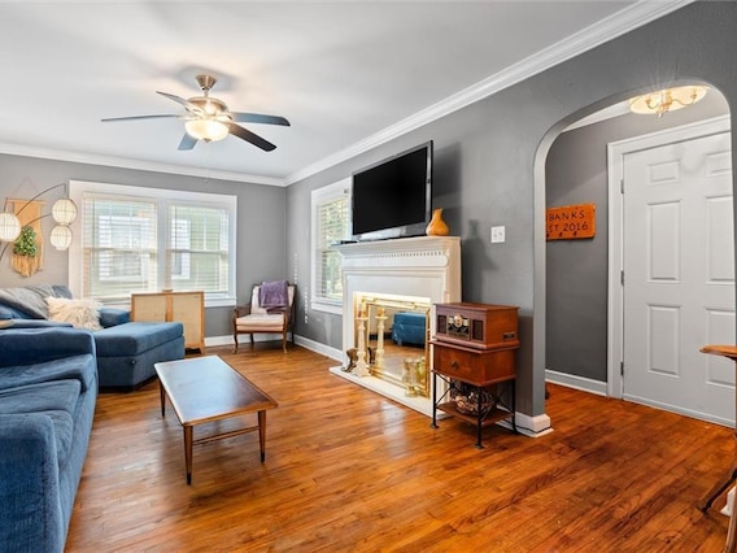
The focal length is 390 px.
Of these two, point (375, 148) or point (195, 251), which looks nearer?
point (375, 148)

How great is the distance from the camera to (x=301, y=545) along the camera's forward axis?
1583 millimetres

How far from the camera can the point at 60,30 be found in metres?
2.30

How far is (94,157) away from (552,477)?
19.0 ft

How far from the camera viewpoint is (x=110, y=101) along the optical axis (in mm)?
3274

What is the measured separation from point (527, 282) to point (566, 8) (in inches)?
63.4

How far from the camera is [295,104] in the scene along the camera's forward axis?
11.1 ft

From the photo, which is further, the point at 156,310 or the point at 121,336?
the point at 156,310

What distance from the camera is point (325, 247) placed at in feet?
17.4

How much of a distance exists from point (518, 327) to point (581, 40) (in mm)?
1837

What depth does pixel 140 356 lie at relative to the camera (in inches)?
143

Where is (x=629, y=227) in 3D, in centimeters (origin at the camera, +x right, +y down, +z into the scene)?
(224, -42, 338)

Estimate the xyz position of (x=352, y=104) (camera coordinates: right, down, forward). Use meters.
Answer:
(-0.14, -1.50, 3.40)

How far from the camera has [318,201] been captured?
5.31m

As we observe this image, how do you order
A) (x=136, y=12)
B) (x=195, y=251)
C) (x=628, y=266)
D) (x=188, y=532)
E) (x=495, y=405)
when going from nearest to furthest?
(x=188, y=532), (x=136, y=12), (x=495, y=405), (x=628, y=266), (x=195, y=251)

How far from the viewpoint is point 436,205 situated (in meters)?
3.45

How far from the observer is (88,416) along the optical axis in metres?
2.38

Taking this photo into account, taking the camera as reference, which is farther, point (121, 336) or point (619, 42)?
point (121, 336)

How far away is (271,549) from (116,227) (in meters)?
4.83

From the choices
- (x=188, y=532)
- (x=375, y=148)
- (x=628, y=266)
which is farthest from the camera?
(x=375, y=148)

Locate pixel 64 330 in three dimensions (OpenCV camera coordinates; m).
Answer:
(-2.20, 0.39, 2.79)

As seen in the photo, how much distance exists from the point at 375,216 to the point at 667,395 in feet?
9.41

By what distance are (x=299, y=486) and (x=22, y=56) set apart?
3.26 meters
